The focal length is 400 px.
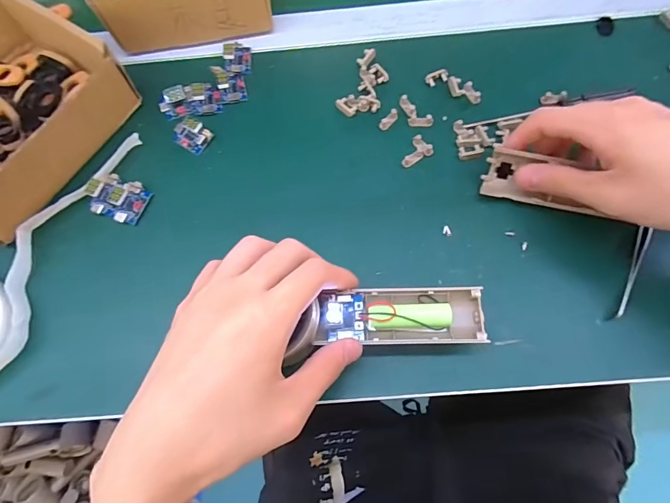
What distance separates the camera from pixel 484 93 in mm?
332

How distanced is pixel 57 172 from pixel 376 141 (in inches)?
9.83

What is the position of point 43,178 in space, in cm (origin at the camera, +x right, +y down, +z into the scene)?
(-21.9, -5.5, 29.7)

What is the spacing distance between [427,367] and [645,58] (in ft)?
1.042

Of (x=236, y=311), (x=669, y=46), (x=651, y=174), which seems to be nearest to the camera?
(x=236, y=311)

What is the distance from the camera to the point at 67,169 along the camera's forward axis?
311 millimetres

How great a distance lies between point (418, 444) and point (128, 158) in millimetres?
373

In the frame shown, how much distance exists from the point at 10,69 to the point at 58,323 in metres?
0.222

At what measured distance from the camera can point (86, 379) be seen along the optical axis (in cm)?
29.8

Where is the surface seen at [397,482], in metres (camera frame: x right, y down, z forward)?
(0.058, 0.213, 0.366)

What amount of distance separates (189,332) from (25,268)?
188 millimetres

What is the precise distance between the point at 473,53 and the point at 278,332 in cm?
30.3

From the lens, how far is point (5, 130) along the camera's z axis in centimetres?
31.0

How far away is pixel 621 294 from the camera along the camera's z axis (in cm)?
26.2

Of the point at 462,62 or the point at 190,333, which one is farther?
the point at 462,62

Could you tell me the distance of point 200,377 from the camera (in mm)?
177

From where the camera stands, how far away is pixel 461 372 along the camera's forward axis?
269mm

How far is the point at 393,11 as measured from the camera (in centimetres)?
35.7

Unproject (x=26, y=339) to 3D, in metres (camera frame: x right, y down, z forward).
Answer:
(-0.221, 0.063, 0.283)

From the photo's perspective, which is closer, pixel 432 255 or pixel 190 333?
pixel 190 333

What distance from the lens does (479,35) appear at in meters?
0.353

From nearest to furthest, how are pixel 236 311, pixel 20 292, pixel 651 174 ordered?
1. pixel 236 311
2. pixel 651 174
3. pixel 20 292
